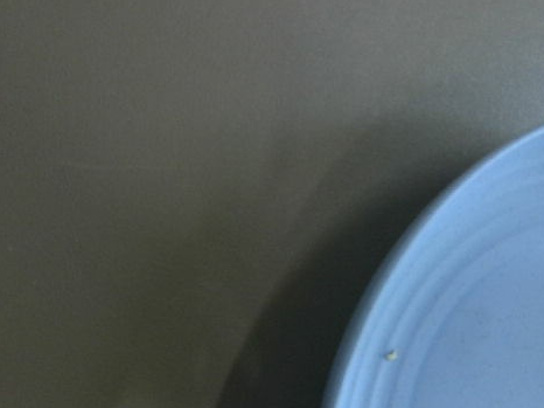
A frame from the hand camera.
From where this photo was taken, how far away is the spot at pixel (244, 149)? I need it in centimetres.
Estimated at 15.8 centimetres.
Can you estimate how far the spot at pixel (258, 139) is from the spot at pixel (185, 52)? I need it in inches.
Approximately 1.2 inches.
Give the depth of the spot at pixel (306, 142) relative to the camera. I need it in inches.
6.5 inches or so.
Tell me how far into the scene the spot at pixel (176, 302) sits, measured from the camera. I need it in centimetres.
Roughly 15.2 centimetres.
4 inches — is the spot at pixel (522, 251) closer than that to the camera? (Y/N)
N
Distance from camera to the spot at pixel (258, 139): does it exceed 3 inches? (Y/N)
Y
